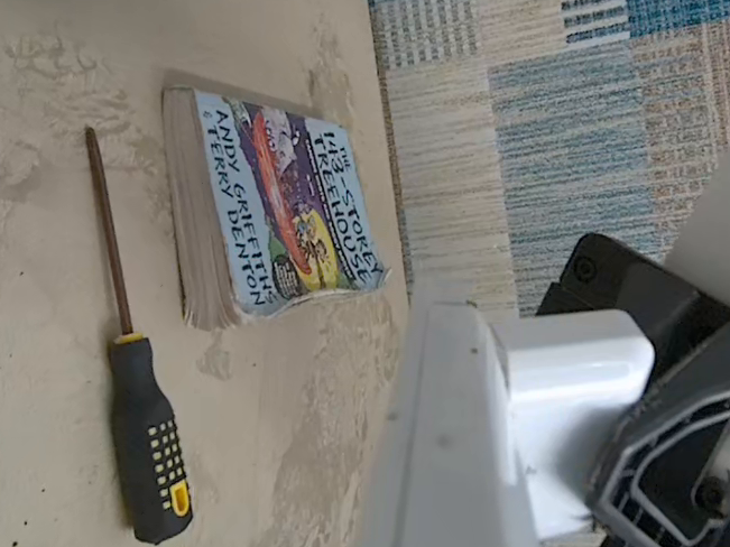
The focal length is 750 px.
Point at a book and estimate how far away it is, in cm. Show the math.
Location: (275, 242)
Edges: (261, 105), (287, 306)
Size in the image = √((287 − 261)² + (306 − 105)²) = 203 px
Real size ≈ 12.4 cm
Distance from the camera = focal length × real size ÷ size in the image = 750 × 12.4 ÷ 203 = 45.8 cm
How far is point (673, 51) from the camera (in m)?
0.704
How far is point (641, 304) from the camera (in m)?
0.204
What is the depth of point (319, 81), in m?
0.621
